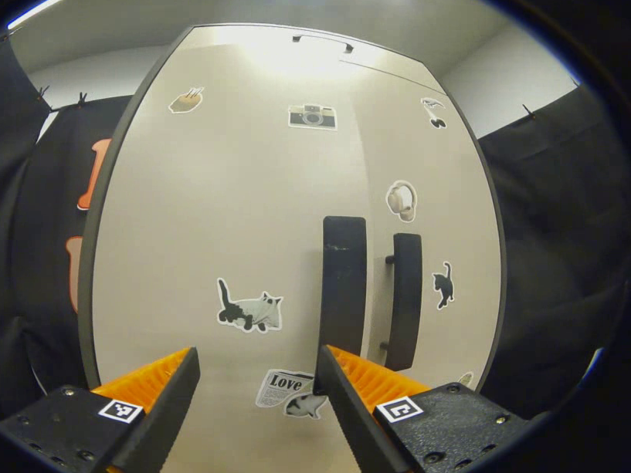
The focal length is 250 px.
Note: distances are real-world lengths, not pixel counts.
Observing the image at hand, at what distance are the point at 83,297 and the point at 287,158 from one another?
0.252 metres

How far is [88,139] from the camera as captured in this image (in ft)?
1.321

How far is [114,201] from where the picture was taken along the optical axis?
170mm

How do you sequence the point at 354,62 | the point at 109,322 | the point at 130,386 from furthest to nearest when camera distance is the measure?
the point at 354,62, the point at 109,322, the point at 130,386

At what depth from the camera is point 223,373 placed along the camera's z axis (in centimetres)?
16.6

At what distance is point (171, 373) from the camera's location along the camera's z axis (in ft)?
0.311

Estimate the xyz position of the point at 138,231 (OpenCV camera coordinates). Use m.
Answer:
(-0.150, -0.005, 0.172)

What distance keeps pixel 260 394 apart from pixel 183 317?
0.104 meters

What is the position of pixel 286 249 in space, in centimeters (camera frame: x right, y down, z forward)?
(-2.4, 1.3, 20.8)

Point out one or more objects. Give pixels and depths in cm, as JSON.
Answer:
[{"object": "pale cabinet", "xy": [232, 211], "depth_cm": 20.2}]

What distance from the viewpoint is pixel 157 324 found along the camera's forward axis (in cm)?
16.1

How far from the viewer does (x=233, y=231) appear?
7.80 inches

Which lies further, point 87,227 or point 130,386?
point 87,227

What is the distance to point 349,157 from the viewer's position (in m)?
0.253

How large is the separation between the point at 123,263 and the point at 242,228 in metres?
0.113

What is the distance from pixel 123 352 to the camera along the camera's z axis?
0.144 m

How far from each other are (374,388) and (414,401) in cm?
2.7

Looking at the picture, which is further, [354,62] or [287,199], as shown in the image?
[354,62]
